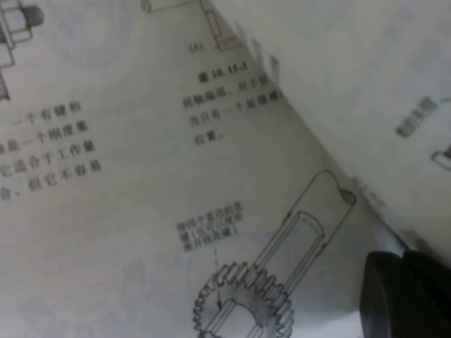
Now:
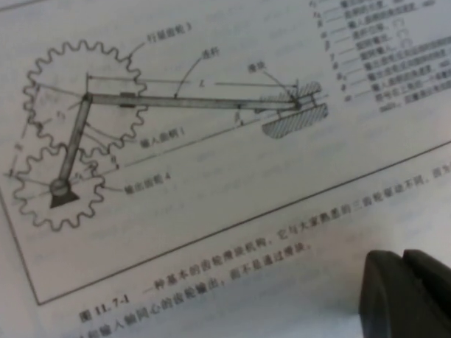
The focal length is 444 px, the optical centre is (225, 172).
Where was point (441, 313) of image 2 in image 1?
on the gripper
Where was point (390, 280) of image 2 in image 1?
on the gripper
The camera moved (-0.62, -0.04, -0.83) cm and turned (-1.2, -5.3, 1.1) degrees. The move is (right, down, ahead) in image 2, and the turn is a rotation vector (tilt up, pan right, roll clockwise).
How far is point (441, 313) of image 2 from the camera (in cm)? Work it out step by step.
In image 1: it moves with the camera, so can't triangulate
Depth by eye ≈ 8.1 cm
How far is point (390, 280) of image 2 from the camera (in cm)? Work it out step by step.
In image 1: it moves with the camera, so can't triangulate
Depth by eye ≈ 9.3 cm
